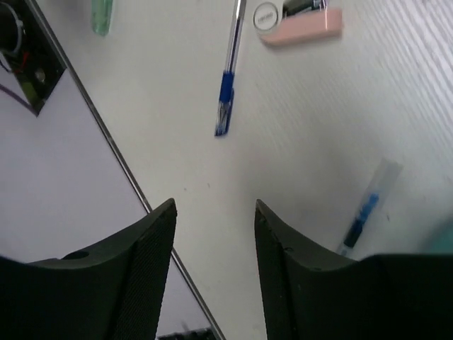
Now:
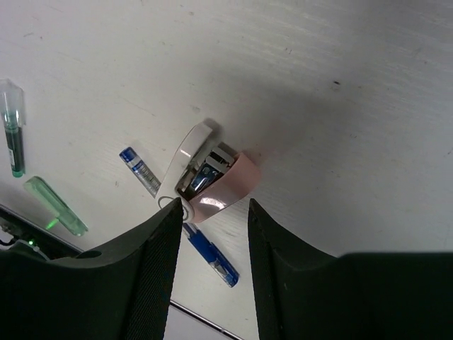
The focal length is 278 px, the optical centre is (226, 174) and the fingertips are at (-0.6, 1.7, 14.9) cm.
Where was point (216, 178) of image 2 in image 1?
[315, 7]
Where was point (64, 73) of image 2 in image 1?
out of view
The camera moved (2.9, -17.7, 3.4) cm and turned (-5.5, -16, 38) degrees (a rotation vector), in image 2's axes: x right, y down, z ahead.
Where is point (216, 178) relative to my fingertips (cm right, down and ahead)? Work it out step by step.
In image 1: (315, 7)
Lens distortion: small
Without the rotation = (315, 7) rotated by (5.5, 16, -38) degrees = (256, -95)
Disparity in y = -95 - 178 = -273 px
Pixels from centre = -95 - 174 = -269 px
Depth = (focal length × move down - pixels from centre × move ahead) / disparity = (278 × (-17.7) - (-269) × 3.4) / (-273) = (-4920.6 - (-914.6)) / (-273) = -4006 / (-273) = 14.7 cm
Right of the camera = (x - centre x) × depth / focal length = (216 - 226) × 14.7 / 278 = -0.5 cm
Down from the camera = (y - centre y) × depth / focal length = (178 - 174) × 14.7 / 278 = 0.2 cm
From the fingertips = (right, down, depth) - fingertips = (-0.5, 0.2, 14.7) - (-0.6, 1.7, 14.9) = (0.1, -1.5, -0.2) cm
Would the fingertips close on that exact spot? maybe
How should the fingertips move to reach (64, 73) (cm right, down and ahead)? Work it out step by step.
In image 1: out of view, so can't triangulate
Depth by eye ≈ 17.1 cm
Right of the camera ≈ -10.1 cm
Down from the camera ≈ -6.3 cm
From the fingertips = (right, down, depth) - fingertips = (-10.1, -6.3, 17.1) - (-0.6, 1.7, 14.9) = (-9.5, -8.0, 2.2) cm
Would the fingertips close on that exact spot? no
